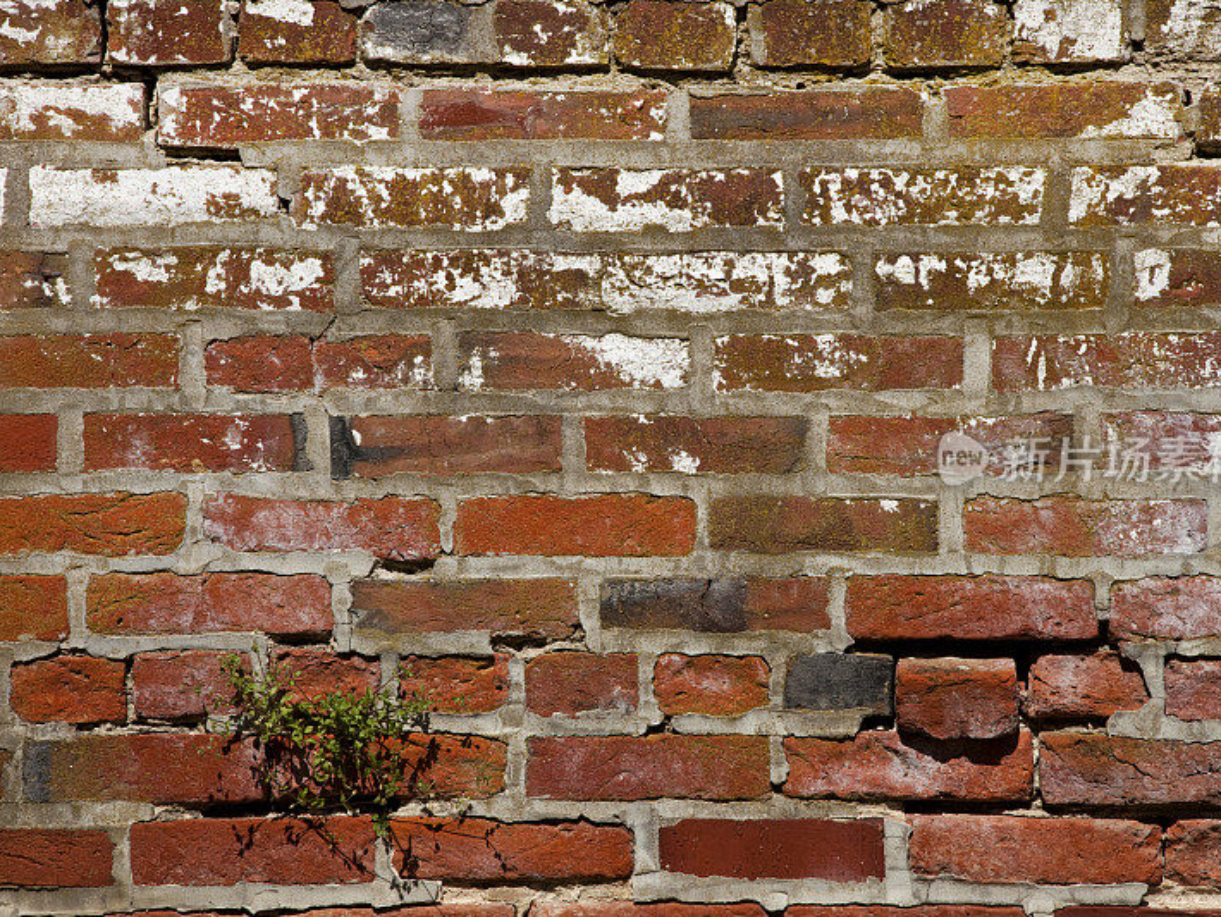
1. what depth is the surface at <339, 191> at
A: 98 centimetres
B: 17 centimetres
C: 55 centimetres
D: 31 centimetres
A
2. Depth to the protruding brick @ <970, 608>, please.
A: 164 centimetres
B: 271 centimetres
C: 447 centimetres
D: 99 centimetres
D
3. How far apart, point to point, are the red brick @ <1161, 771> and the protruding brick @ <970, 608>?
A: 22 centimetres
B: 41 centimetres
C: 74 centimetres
A
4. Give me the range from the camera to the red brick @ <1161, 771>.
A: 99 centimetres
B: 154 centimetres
A
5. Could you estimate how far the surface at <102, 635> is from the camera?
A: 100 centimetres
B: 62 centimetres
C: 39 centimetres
A
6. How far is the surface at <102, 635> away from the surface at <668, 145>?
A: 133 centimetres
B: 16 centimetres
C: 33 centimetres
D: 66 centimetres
D
